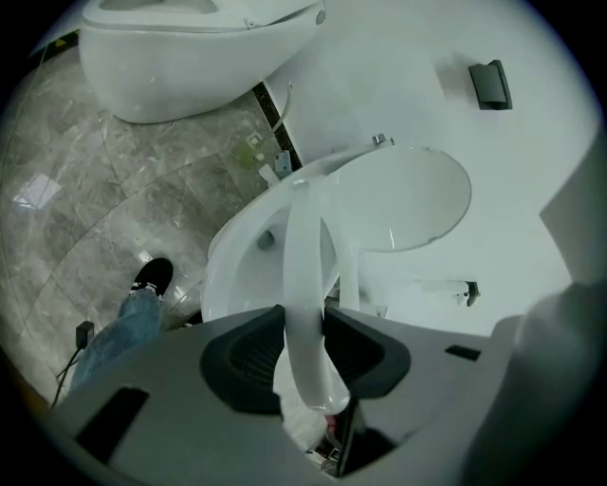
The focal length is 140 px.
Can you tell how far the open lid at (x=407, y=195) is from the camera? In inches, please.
14.2 inches
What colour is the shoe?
Black
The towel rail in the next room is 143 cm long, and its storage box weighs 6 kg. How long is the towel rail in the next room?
The towel rail is 143 cm long.
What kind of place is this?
A bathroom or toilet display area
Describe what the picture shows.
A gripper with black fingers is on the raised seat of a white toilet, with another toilet nearby on a grey tiled floor and a person's leg in jeans at the left.
